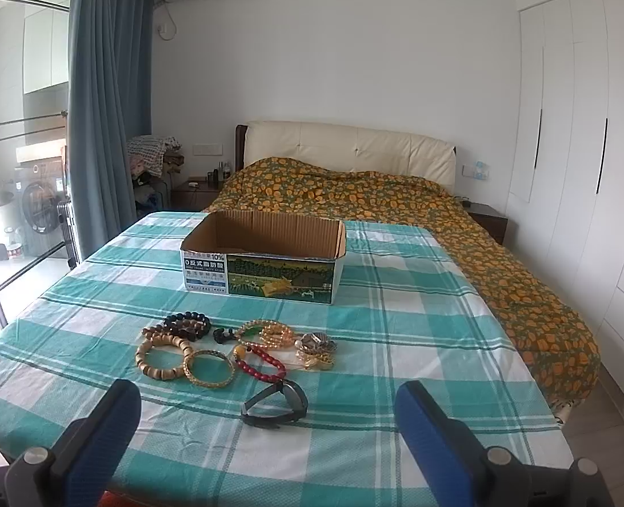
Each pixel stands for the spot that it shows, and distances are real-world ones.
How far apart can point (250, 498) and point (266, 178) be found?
2245mm

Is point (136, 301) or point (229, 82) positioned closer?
point (136, 301)

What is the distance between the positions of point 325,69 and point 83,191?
1946 mm

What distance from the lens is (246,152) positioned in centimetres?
261.7

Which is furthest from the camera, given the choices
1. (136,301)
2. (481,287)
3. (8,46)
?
(8,46)

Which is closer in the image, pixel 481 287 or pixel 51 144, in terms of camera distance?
pixel 481 287

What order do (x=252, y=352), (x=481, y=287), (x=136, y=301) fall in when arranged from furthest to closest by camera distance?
(x=481, y=287)
(x=136, y=301)
(x=252, y=352)

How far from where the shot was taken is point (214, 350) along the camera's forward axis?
464 millimetres

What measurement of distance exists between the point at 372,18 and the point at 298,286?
2.634 meters

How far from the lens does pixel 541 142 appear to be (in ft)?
7.314

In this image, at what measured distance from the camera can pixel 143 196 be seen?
90.07 inches

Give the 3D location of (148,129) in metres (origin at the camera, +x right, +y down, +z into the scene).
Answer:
(-1.354, -1.093, 2.642)

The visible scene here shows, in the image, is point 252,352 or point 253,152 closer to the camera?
point 252,352

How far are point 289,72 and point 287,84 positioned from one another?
10.7cm

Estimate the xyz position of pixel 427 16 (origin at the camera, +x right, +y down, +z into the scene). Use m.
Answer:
(0.997, -1.923, 2.276)

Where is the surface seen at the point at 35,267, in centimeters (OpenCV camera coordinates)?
(-173.9, 5.5, 172.5)

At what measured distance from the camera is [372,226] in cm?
103.0

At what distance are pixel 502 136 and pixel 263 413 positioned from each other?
3077 mm

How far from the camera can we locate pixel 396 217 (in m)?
2.124

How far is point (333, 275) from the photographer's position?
22.85 inches

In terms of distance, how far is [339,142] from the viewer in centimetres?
253.6

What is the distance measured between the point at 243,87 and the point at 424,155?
149.8 centimetres

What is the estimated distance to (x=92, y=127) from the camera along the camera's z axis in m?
1.634
